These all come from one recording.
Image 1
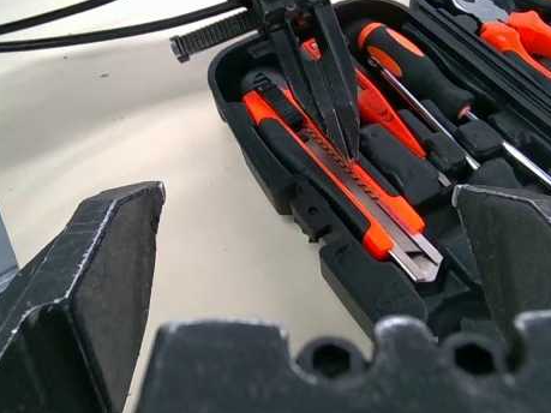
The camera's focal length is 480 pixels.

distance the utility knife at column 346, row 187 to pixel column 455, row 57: 115 mm
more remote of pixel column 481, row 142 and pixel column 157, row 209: Pixel column 481, row 142
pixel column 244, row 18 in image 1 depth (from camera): 238 mm
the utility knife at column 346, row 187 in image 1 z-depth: 226 mm
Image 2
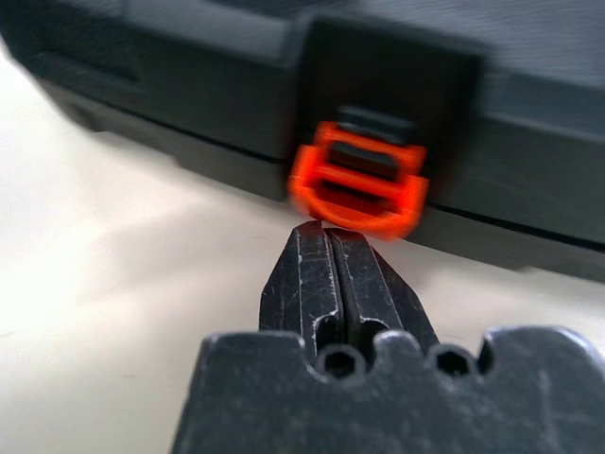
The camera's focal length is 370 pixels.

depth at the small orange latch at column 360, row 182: 82 mm
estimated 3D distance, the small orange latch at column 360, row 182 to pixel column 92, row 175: 103 mm
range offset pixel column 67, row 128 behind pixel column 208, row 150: 36 mm
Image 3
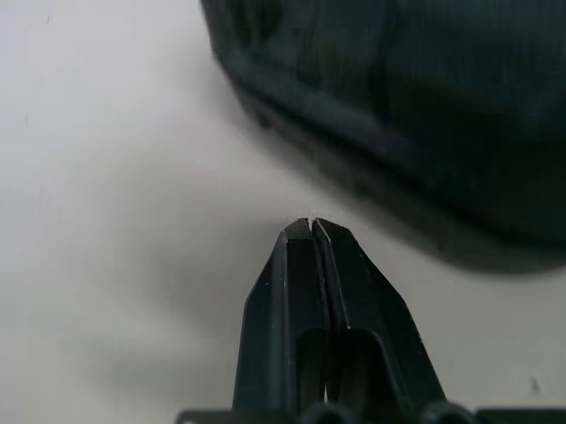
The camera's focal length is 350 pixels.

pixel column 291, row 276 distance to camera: 67 mm
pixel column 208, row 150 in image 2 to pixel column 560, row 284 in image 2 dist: 112 mm
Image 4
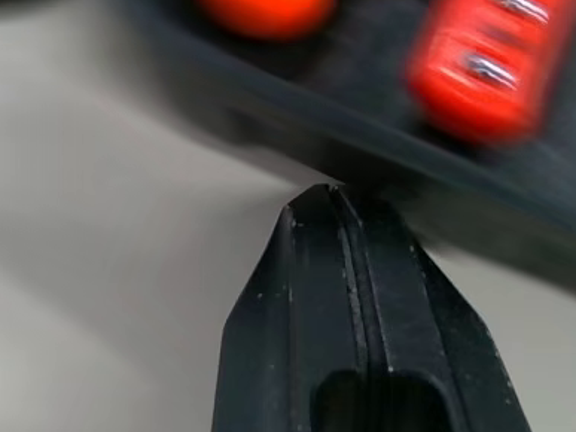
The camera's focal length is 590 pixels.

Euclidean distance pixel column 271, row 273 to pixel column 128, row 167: 42 mm
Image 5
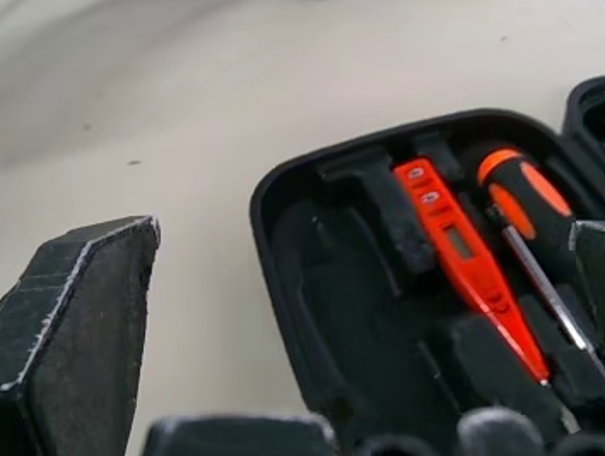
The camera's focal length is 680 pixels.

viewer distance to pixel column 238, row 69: 372 mm
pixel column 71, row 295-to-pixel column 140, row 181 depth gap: 249 mm
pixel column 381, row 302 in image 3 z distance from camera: 64 mm
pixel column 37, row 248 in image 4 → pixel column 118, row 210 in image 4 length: 15 mm
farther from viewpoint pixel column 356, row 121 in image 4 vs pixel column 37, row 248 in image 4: Pixel column 37, row 248 in image 4
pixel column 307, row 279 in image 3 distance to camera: 67 mm
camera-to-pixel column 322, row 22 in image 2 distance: 71 mm
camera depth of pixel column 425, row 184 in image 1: 228 mm
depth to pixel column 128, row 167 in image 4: 105 mm
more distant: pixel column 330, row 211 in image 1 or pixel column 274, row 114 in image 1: Pixel column 274, row 114 in image 1
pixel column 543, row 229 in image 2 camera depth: 89 mm
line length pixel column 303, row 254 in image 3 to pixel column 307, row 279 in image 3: 7 mm
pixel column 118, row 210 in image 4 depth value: 103 mm
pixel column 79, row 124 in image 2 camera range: 140 mm
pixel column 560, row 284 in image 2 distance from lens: 112 mm
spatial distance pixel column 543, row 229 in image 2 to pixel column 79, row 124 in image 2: 155 mm
